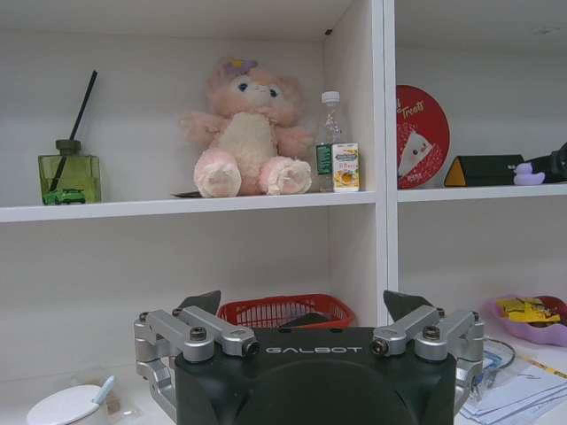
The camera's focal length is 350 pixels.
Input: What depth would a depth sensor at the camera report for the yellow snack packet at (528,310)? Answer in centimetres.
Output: 73.3 centimeters
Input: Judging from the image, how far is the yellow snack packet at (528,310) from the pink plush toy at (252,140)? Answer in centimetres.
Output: 67.5 centimeters
